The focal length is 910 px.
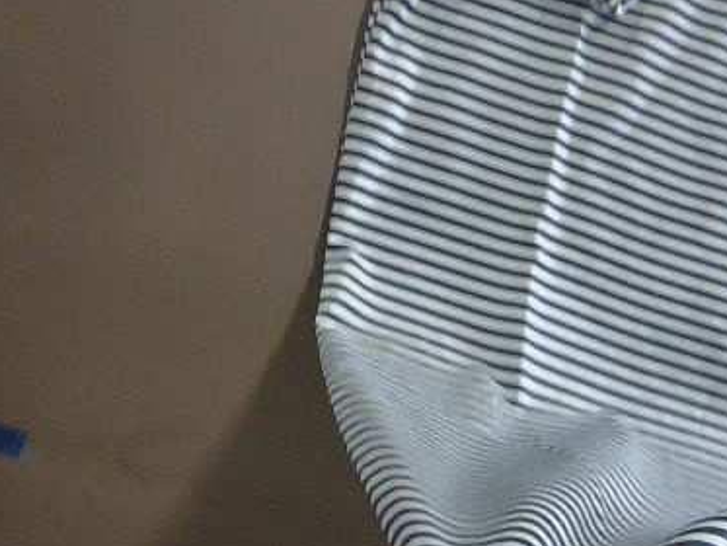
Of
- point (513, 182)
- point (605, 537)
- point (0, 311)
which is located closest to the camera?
point (605, 537)

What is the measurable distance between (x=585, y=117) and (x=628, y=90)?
0.072ft

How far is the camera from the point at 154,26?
0.347m

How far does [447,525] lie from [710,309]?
207mm

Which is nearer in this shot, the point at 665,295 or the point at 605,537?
the point at 605,537

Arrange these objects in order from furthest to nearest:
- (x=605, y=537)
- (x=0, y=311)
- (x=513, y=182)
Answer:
(x=513, y=182) > (x=0, y=311) > (x=605, y=537)

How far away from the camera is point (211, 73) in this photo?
1.145ft

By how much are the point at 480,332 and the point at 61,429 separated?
16.2 cm

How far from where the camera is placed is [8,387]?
339 mm

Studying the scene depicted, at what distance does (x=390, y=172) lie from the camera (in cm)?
35.6

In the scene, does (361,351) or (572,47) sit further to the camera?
(572,47)

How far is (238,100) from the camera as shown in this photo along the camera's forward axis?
0.350 metres

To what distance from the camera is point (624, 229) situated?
36.7cm

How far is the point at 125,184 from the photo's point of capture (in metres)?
0.345

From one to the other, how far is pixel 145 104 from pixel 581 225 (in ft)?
0.586

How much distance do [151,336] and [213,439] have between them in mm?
46

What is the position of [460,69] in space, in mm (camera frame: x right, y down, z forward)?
(39, -82, 360)

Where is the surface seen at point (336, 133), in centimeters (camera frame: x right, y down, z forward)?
(-1.1, -5.5, 35.4)

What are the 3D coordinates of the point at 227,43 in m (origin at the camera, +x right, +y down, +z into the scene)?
(-0.053, -0.089, 0.350)

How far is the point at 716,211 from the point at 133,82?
24.0cm

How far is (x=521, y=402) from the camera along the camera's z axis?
1.166 feet

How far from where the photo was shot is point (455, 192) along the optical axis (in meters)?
0.359
